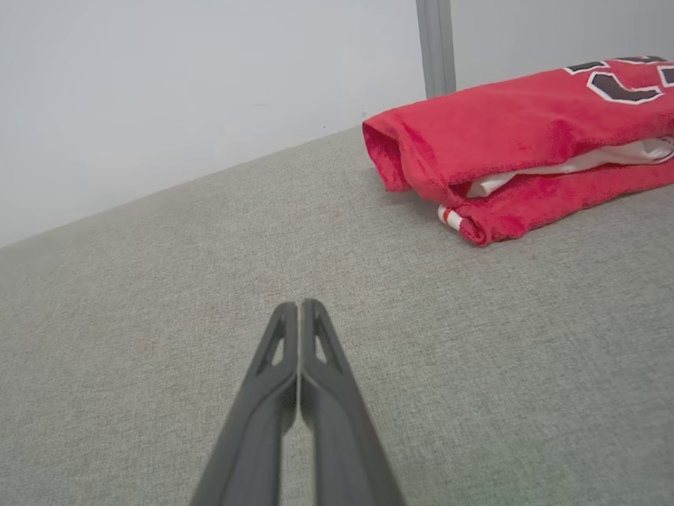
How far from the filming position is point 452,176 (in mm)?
247

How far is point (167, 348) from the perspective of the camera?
24.1 cm

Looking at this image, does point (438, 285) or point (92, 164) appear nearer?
point (438, 285)

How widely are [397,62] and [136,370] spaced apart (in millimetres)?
568

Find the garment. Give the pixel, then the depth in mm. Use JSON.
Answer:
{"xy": [544, 133], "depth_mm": 252}

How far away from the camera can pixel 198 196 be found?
0.40 m

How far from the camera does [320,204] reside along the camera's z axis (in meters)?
0.33

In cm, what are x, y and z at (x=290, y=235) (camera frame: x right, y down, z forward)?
(-3.6, -1.3, 30.0)

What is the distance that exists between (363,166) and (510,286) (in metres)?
0.18

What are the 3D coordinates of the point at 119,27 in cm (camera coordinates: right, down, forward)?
(-30.2, -31.6, 50.7)

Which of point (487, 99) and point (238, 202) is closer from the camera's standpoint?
point (487, 99)

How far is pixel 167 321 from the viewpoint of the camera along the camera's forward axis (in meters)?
0.26

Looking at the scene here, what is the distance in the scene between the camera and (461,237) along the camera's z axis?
10.28 inches

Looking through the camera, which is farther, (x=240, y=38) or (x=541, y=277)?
(x=240, y=38)

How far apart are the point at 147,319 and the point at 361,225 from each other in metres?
0.17

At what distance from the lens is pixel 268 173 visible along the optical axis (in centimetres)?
40.7

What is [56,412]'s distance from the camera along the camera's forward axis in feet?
0.74

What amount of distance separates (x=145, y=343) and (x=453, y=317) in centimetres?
19.1
